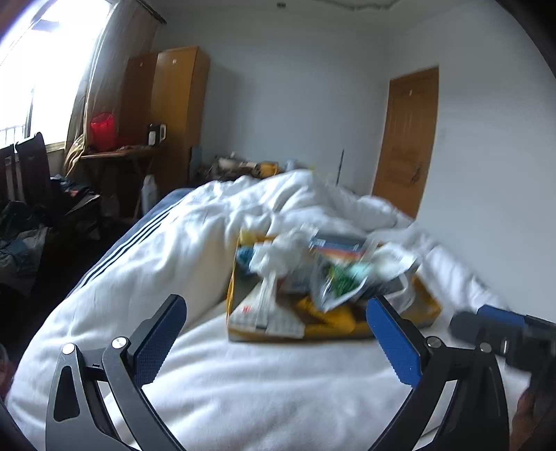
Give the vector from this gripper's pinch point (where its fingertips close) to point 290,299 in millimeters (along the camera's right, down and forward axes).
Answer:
(15, 34, 85)

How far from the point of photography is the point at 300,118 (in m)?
2.335

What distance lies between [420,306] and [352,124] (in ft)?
8.849

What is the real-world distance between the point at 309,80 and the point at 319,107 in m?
0.375

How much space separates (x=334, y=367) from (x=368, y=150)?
290.7 centimetres

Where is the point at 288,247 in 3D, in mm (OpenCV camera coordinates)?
(14, 16, 245)

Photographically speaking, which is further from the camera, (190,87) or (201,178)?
(201,178)

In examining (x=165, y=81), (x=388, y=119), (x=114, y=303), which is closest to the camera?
(x=114, y=303)

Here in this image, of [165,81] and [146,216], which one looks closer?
[146,216]

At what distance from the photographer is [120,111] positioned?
1.625 metres

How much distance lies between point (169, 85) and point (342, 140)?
2138 millimetres

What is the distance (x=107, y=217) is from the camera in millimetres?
1515

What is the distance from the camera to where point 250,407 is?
10.9cm

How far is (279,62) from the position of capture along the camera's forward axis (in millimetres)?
2008

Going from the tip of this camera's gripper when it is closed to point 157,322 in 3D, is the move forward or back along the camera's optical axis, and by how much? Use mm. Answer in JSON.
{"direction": "back", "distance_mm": 54}

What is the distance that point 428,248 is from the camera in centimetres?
78.1

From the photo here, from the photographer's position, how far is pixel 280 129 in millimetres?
2385

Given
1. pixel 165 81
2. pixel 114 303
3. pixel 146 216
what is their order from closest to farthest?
pixel 114 303 < pixel 146 216 < pixel 165 81

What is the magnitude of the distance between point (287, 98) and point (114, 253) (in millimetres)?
2492

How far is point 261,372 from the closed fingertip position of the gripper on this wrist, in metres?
0.087

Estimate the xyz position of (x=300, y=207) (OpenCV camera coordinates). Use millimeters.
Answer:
(78, -85, 679)

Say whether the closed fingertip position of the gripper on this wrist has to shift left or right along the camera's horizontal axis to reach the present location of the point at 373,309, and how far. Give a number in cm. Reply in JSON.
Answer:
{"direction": "right", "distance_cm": 5.1}

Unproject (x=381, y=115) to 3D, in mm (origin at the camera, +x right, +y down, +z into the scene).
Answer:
(1412, -1596, 2310)

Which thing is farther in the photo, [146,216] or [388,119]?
[388,119]

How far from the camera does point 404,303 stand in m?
0.206

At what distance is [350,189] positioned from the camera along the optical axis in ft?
8.987

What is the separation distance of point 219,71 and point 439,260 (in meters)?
2.835
